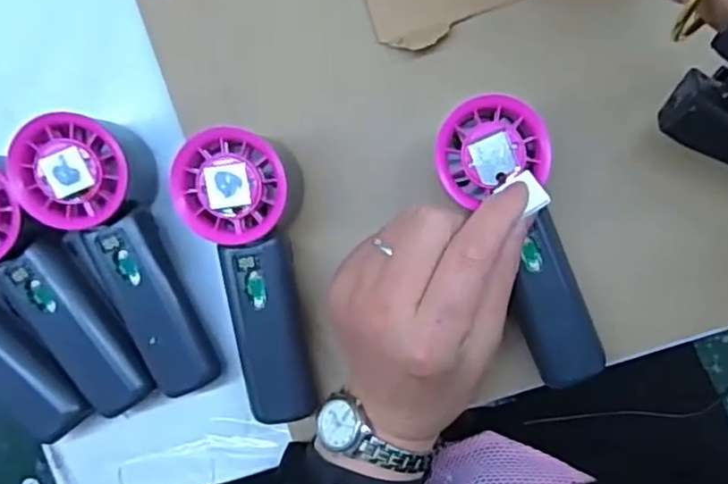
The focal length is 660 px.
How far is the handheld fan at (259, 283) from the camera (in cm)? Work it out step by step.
Opposite edges: (203, 129), (311, 416)
Actual size ≈ 16.5 cm
Size in pixels = √((311 - 203)² + (416 - 129)²) = 307 px
Distance from the camera = focal length × actual size / size in pixels = 660 × 16.5 / 307 = 35.5 cm
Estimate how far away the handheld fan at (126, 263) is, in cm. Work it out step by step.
Opposite edges: (27, 123), (219, 375)
Actual size ≈ 17.2 cm
Size in pixels = √((219 - 27)² + (375 - 123)²) = 317 px
Distance from the camera = focal length × actual size / size in pixels = 660 × 17.2 / 317 = 35.8 cm
